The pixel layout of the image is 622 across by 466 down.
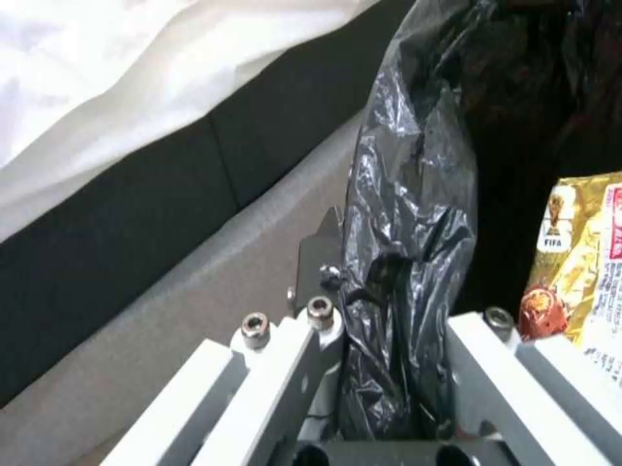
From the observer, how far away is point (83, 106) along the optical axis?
22.8 cm

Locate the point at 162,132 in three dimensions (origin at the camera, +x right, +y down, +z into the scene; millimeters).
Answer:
(-135, -71, 288)

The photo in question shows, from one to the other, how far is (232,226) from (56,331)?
0.193 metres

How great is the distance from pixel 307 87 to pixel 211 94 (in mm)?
130

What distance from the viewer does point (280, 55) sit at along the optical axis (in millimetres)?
354

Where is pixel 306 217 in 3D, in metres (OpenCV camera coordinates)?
(-0.004, -0.018, 0.413)

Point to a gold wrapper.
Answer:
(576, 272)

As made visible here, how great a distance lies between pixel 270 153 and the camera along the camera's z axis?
389 millimetres

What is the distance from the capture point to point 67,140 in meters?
0.233

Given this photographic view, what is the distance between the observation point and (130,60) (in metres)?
0.236

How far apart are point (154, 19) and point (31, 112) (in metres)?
0.097

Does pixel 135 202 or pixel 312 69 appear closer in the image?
pixel 135 202

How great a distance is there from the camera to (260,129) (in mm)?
371

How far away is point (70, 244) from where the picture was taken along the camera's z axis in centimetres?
29.1

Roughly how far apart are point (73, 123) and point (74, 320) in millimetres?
170

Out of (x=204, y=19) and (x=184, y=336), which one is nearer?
(x=204, y=19)

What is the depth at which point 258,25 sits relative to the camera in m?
0.309

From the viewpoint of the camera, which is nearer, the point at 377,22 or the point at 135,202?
the point at 135,202
